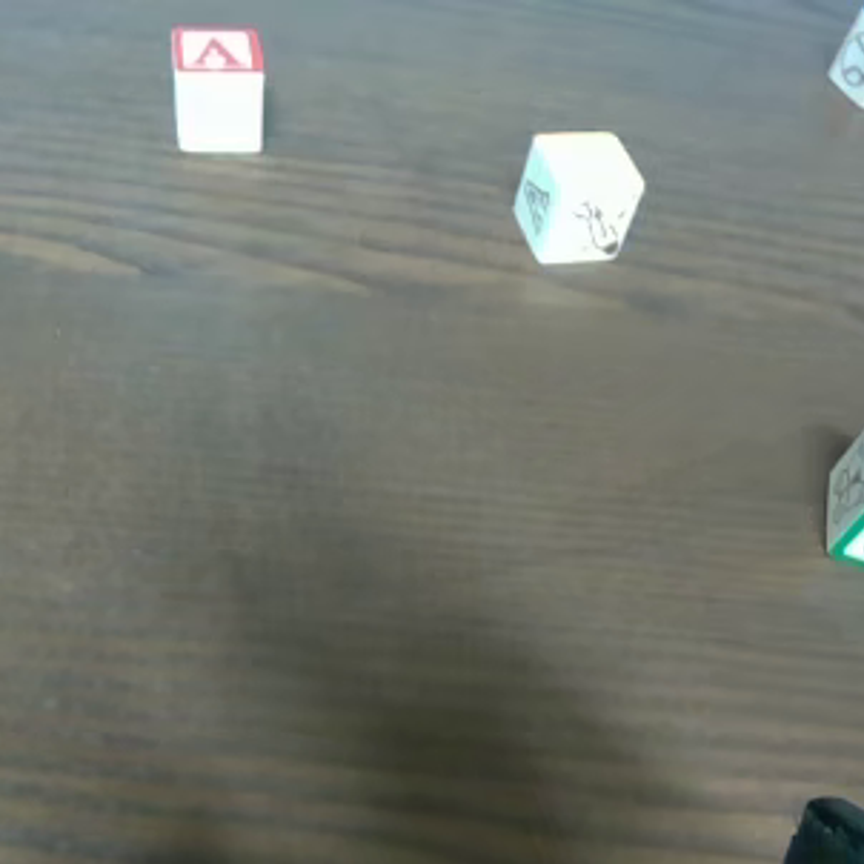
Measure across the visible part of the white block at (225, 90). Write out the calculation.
True size ≈ 2.9 cm
Endpoints: (175, 90), (261, 90)
Size in pixels = 261 − 175 = 86 px
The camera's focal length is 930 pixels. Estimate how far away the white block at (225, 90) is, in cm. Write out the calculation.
Depth = focal length × true size / size in pixels = 930 × 2.9 / 86 = 31.4 cm
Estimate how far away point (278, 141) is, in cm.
34.1
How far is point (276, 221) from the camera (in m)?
0.314
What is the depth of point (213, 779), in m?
0.203
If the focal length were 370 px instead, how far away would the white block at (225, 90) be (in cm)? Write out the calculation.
Depth = focal length × true size / size in pixels = 370 × 2.9 / 86 = 12.5 cm
